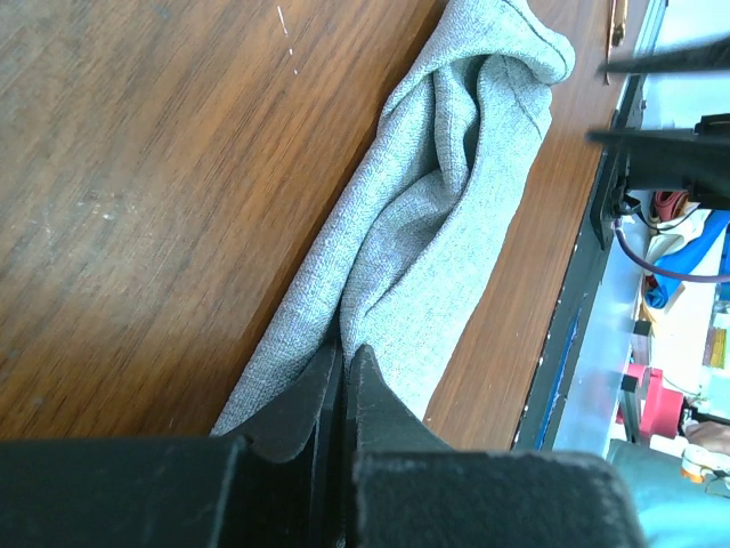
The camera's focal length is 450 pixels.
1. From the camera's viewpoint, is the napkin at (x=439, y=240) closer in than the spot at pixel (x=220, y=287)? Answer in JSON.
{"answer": false}
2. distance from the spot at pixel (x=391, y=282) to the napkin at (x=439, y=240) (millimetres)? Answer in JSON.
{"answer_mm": 24}
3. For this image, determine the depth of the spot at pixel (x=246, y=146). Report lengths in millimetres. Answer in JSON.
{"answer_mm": 116}
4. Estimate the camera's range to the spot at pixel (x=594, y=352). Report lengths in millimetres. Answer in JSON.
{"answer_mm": 545}
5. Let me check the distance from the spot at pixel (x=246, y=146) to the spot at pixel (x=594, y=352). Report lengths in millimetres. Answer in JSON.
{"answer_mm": 543}
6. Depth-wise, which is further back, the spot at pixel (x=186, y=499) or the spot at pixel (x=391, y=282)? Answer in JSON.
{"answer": "spot at pixel (x=391, y=282)"}
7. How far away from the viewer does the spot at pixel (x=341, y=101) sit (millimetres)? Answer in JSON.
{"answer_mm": 141}
